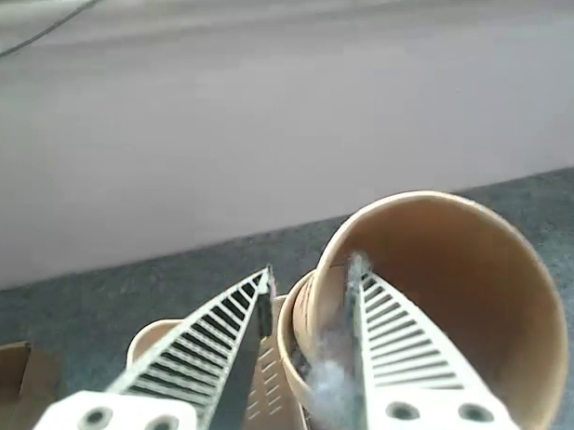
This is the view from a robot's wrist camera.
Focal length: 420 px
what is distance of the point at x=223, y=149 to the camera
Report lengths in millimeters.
407
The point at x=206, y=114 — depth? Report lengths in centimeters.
38.0
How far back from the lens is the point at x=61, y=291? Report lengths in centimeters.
44.0
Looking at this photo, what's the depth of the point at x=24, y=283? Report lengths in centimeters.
44.9
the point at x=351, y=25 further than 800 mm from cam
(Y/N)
N
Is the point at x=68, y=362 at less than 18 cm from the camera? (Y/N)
N
